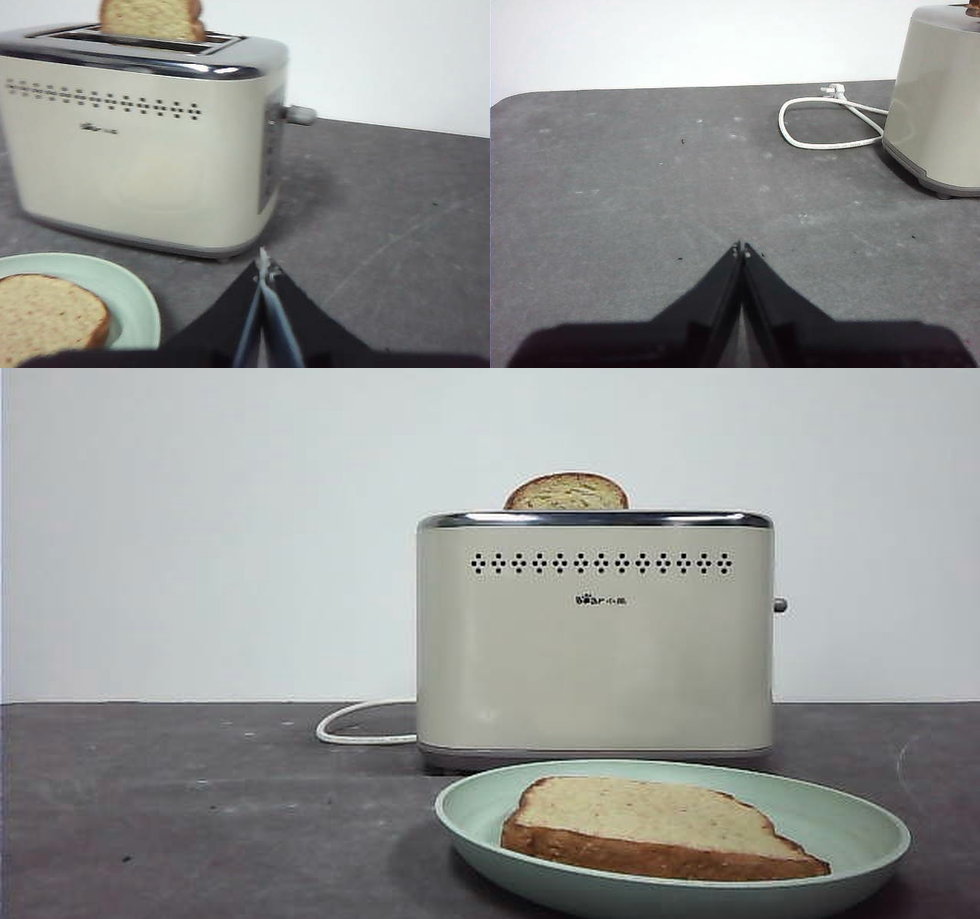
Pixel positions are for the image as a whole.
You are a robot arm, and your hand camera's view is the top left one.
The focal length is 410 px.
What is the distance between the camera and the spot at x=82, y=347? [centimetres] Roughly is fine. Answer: 27
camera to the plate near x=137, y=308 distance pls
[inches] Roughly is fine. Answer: 12
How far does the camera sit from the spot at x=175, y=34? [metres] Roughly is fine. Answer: 0.38
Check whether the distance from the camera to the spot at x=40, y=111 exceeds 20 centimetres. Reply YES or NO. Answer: YES
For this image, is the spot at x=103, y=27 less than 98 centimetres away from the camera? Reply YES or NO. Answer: YES
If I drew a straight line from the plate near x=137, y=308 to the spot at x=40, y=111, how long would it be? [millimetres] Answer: 177
